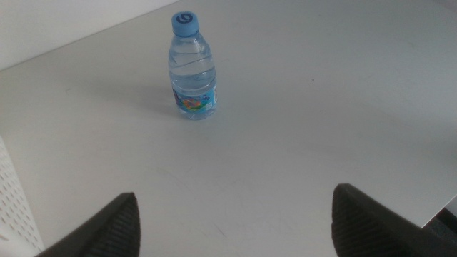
| the blue cap side-to-side offset from the jaws (centimetres) | left by 5.5 |
| lateral correction for the bottle (centimetres) | left by 5.0 |
| the bottle vert. offset from the gripper axis, wrist cam (centimetres) | up by 0.2 |
| forward TCP travel left to the bottle (centimetres) | 30.4 |
| fingertips to the blue cap along approach axis (centimetres) | 29.5 |
